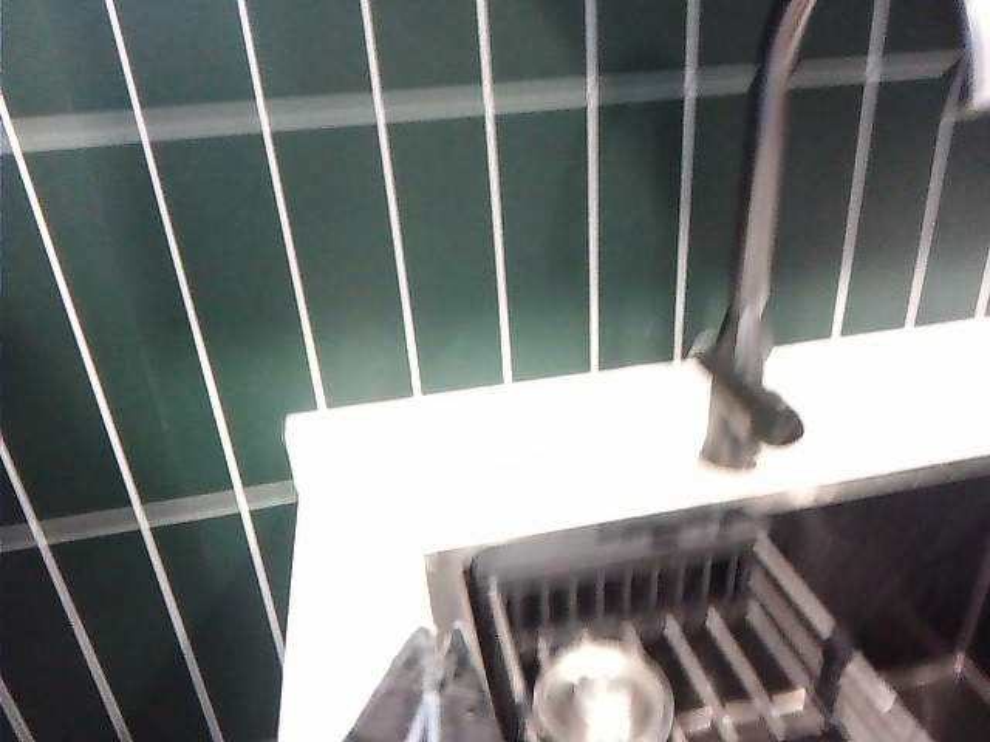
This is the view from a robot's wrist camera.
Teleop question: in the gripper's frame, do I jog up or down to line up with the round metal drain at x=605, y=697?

It's down in the gripper's frame.

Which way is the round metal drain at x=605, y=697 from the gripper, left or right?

The round metal drain at x=605, y=697? right.

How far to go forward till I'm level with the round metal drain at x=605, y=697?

221 mm ahead.

